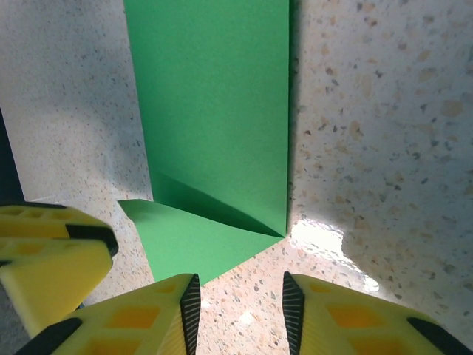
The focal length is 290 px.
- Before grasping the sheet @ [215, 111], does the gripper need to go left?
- Yep.
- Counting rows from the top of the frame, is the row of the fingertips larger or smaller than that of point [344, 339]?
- Smaller.
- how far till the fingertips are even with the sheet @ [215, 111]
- Roughly 0.059 m.
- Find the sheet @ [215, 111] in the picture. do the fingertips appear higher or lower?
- Lower.
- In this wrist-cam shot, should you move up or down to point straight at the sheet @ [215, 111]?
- Up.
